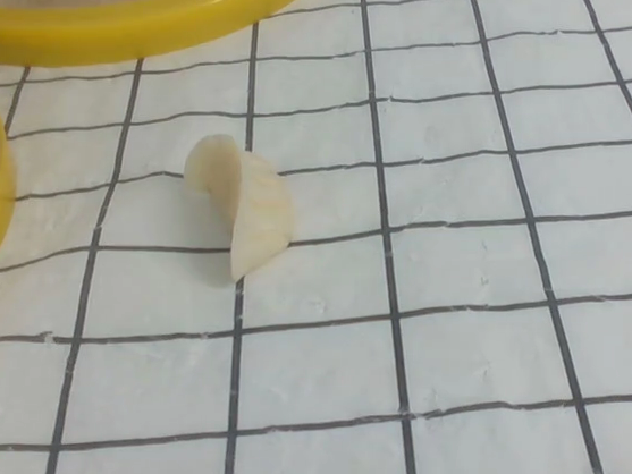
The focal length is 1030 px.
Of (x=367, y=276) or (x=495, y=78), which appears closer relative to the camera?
(x=367, y=276)

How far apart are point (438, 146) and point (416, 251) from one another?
58 millimetres

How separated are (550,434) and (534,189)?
10.7 cm

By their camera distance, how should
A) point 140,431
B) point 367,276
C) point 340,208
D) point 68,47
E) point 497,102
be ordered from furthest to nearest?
1. point 68,47
2. point 497,102
3. point 340,208
4. point 367,276
5. point 140,431

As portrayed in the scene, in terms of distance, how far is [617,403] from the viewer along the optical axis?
27.1 centimetres

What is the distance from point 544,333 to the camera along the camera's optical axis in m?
0.29

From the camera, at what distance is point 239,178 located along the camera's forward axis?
13.05 inches

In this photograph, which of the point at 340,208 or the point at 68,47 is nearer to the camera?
the point at 340,208

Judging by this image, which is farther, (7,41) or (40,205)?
(7,41)

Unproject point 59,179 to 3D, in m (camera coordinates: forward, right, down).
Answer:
(0.384, -0.093, -0.021)

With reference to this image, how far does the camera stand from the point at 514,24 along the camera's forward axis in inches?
17.11

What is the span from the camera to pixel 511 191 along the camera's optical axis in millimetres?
348

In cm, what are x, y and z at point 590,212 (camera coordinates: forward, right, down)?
(33.5, 9.0, -0.8)

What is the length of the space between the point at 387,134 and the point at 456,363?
12.0 centimetres

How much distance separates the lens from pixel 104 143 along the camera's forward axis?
39.9 centimetres

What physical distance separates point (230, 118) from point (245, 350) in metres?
0.13

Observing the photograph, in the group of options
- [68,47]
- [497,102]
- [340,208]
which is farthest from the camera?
[68,47]

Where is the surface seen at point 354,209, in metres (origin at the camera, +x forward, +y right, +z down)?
(0.351, 0.013, -0.009)

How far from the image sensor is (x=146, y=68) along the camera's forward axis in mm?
441

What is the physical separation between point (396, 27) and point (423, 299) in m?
0.17

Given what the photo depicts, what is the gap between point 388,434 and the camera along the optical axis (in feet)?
0.90

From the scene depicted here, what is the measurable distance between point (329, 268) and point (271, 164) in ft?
0.21

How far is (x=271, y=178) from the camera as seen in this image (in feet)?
1.13
